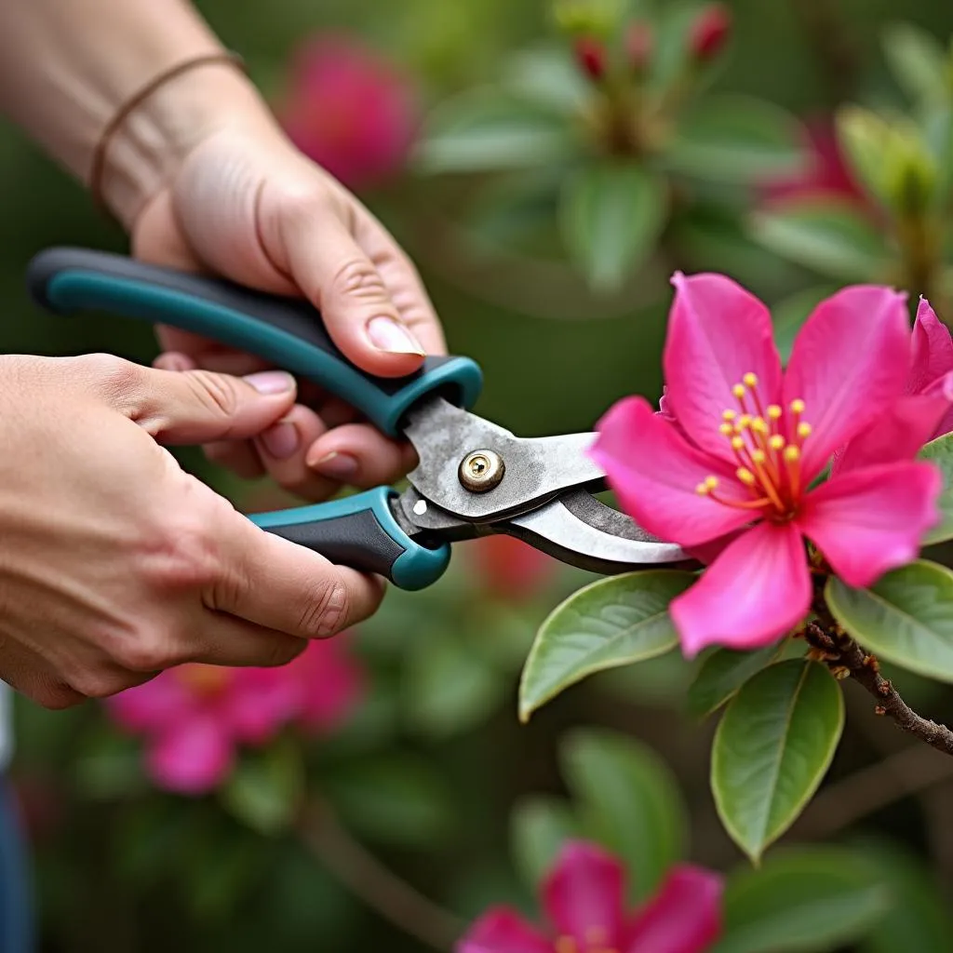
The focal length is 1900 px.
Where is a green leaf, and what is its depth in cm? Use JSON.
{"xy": [774, 750], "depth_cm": 47.8}
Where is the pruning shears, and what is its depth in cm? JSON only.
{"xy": [409, 405], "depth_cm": 57.7}
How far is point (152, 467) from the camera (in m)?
0.499
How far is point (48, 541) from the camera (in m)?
0.497
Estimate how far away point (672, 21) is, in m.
0.754
